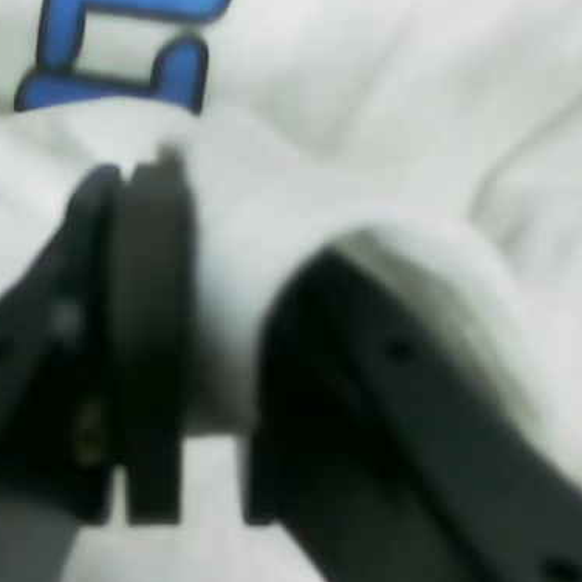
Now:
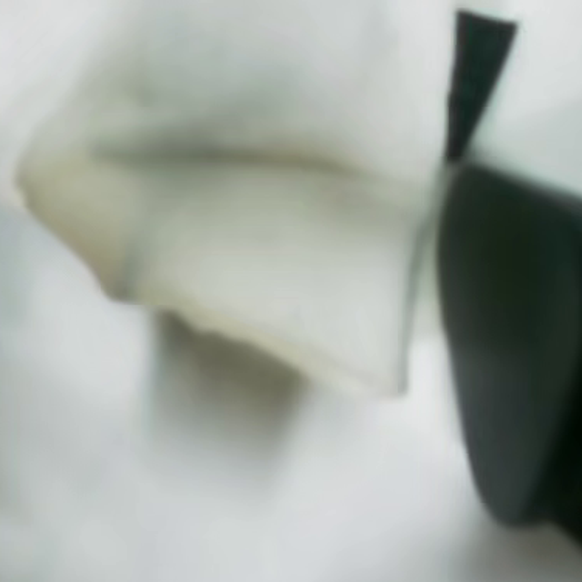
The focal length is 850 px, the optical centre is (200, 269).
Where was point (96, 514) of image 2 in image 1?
out of view
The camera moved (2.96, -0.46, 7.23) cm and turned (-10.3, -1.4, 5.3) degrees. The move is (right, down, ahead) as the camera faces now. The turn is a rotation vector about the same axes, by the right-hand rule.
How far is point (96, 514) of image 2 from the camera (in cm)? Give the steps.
Match in image 1: out of view, so can't triangulate
Depth ≈ 16.0 cm
